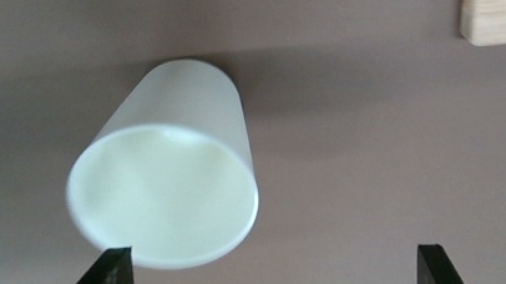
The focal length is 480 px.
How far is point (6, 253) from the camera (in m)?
0.306
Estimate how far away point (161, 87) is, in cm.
22.0
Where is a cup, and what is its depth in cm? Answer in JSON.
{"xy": [163, 184], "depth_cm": 24.8}
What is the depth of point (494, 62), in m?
0.276
